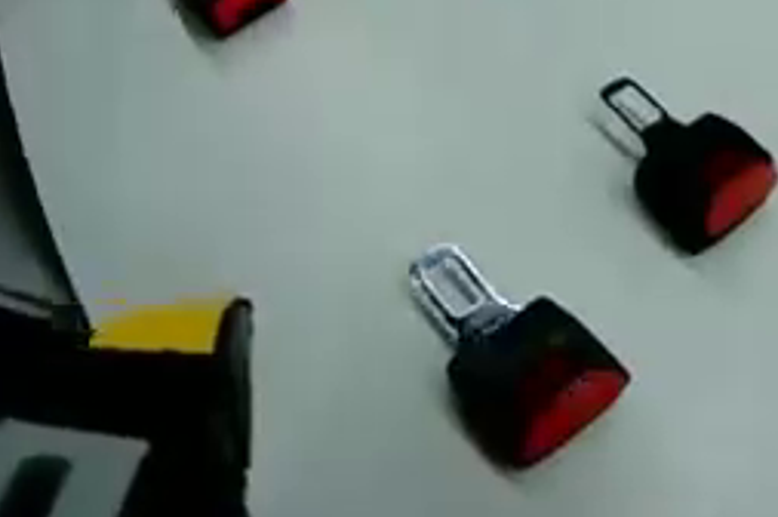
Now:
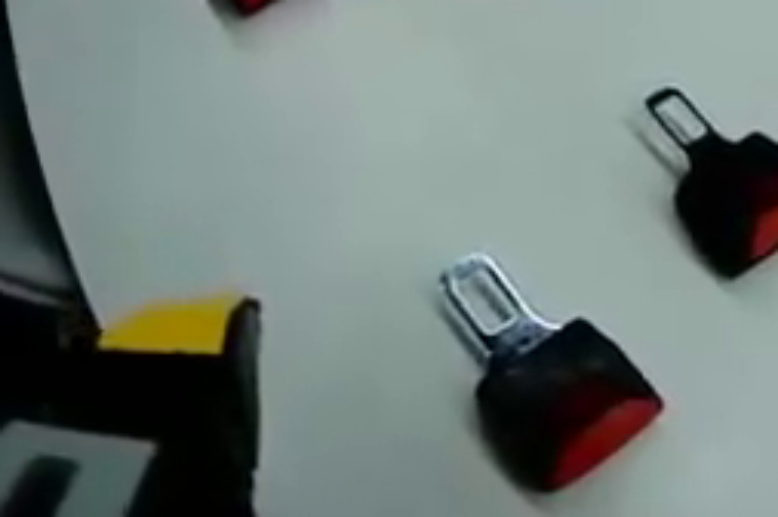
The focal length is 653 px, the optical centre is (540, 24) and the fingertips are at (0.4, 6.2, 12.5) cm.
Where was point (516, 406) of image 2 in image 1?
[487, 384]
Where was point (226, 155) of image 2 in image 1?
[207, 169]
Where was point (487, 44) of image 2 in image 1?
[449, 52]
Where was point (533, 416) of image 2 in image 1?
[503, 394]
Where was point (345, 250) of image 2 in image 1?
[322, 249]
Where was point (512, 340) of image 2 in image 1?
[478, 321]
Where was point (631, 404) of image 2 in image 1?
[597, 377]
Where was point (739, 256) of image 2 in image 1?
[699, 234]
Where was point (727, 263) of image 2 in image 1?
[688, 240]
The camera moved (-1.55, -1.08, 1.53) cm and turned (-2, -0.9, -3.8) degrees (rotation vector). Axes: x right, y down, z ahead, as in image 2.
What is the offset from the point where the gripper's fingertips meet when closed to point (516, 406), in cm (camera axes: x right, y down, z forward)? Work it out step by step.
Same point in image 1: (487, 384)
Lens distortion: too large to triangulate
Depth ≈ 18.0 cm
Right of the camera ≈ -0.8 cm
Down from the camera ≈ 12.0 cm
Offset = (right, down, depth) - fingertips = (-0.8, 12.0, 18.0) - (0.4, 6.2, 12.5) = (-1.2, 5.8, 5.5) cm
Is that point where the fingertips would close? no
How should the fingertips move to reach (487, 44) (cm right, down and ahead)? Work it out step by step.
Same point in image 1: (449, 52)
Lens distortion: small
Corrected for the turn = (449, 52) rotated by (2, 0.9, 3.8) degrees = (459, 23)
Shift in x = 459 - 487 = -28 px
Pixels from centre = 459 - 540 = -81 px
Depth = (focal length × move right - pixels from centre × move ahead) / shift = (653 × (-1.55) - (-81) × 1.53) / (-28) = (-1012.15 - (-123.93)) / (-28) = -888.22 / (-28) = 31.7 cm
Right of the camera = (x - centre x) × depth / focal length = (487 - 540) × 31.7 / 653 = -2.6 cm
Down from the camera = (y - centre y) × depth / focal length = (44 - 24) × 31.7 / 653 = 1.0 cm
Offset = (right, down, depth) - fingertips = (-2.6, 1.0, 31.7) - (0.4, 6.2, 12.5) = (-3.0, -5.2, 19.2) cm
Is that point where the fingertips would close? no
